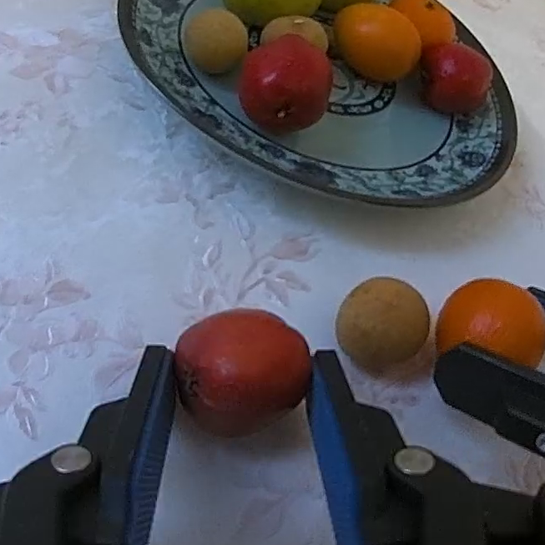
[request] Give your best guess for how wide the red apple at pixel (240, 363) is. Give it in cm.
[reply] 3.0 cm
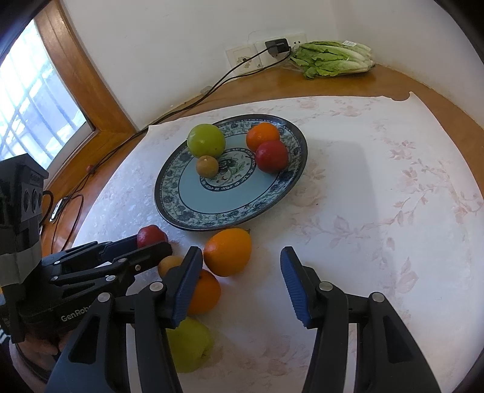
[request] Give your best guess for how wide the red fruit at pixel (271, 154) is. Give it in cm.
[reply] 2.9 cm
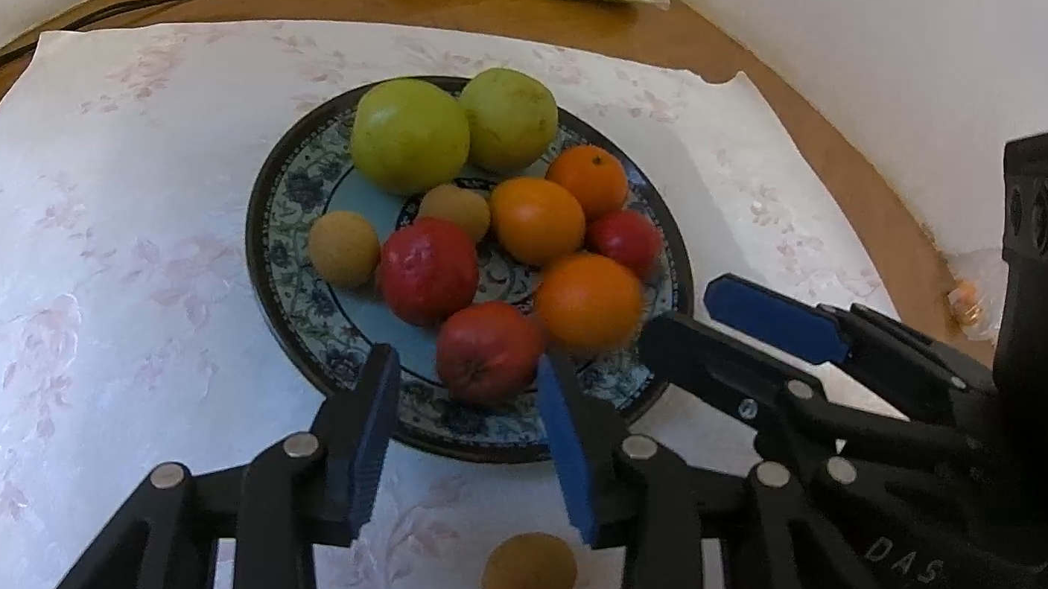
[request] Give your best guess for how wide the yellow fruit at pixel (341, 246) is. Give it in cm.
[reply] 2.4 cm
